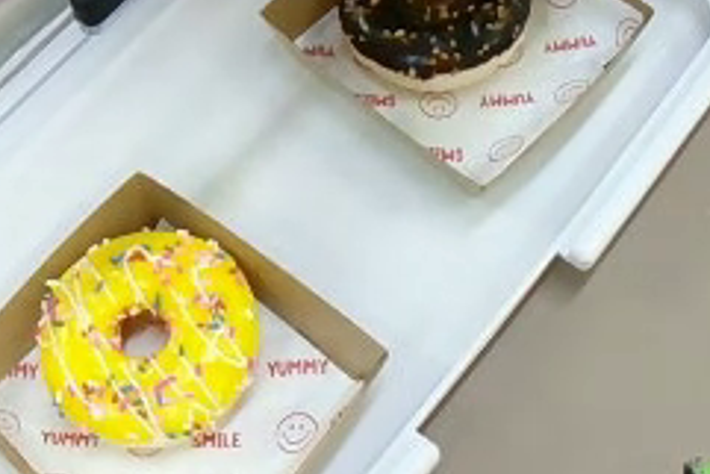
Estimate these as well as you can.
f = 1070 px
gripper opening for the yellow donut: 90 mm
